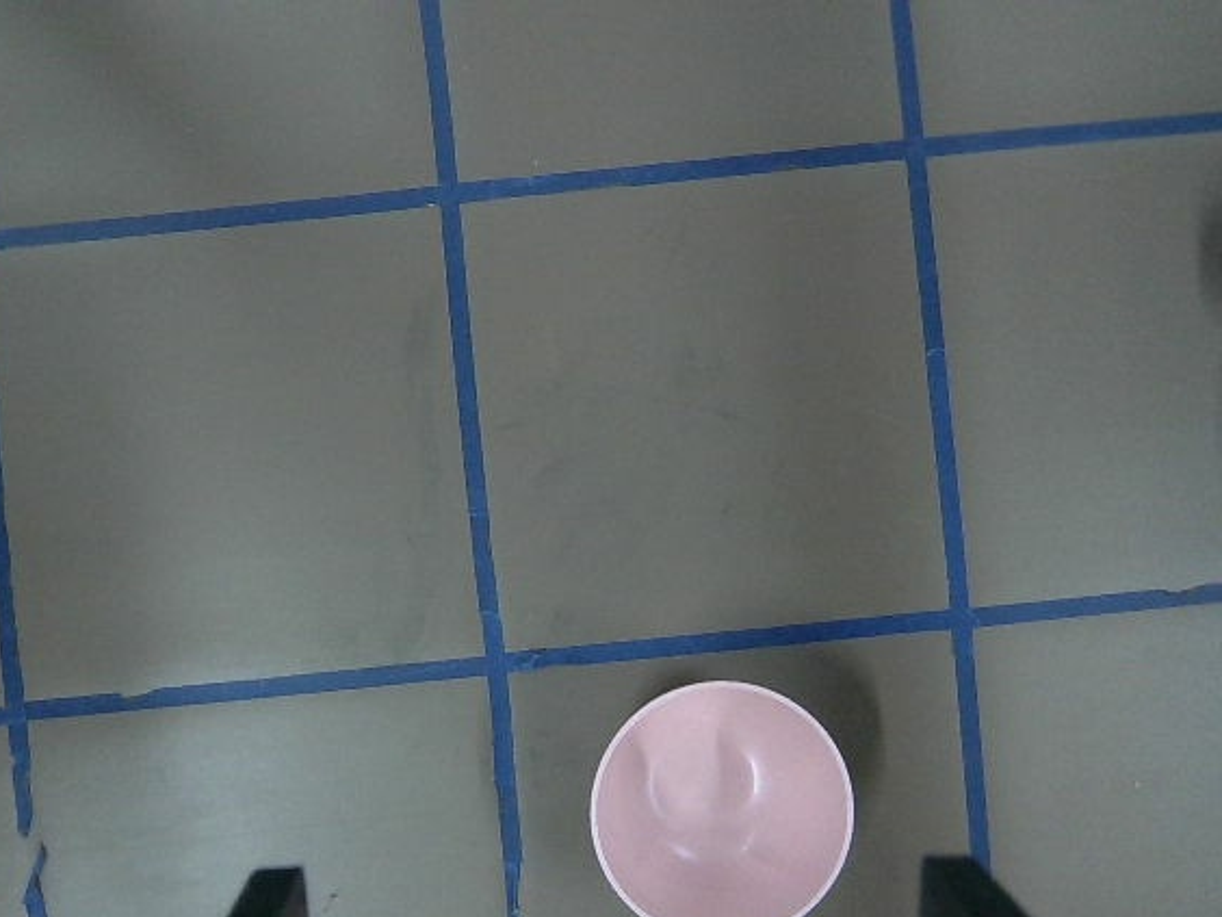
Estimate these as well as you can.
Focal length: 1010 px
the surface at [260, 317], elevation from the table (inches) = 0.0
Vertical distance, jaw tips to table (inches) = 13.6
